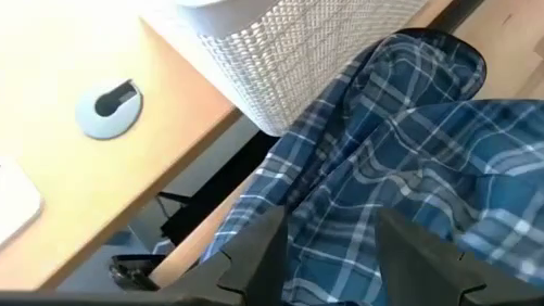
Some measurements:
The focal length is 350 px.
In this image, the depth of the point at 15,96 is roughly 41.8 cm.
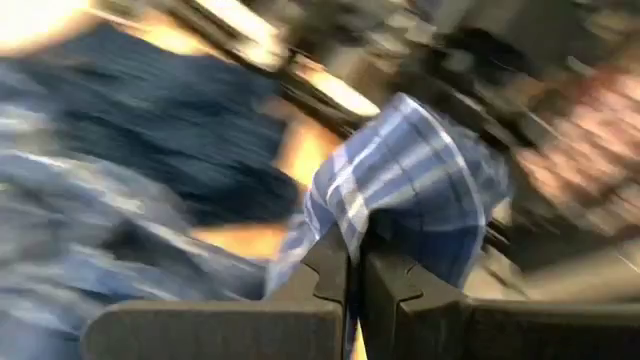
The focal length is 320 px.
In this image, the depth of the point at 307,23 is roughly 52.5 cm.
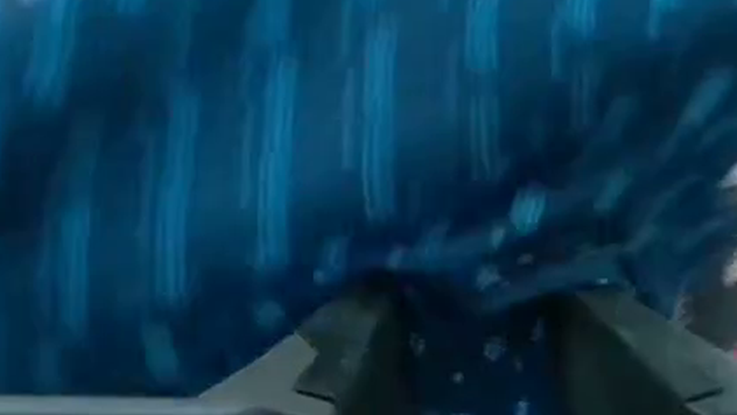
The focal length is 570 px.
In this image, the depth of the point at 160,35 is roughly 9.0 cm.
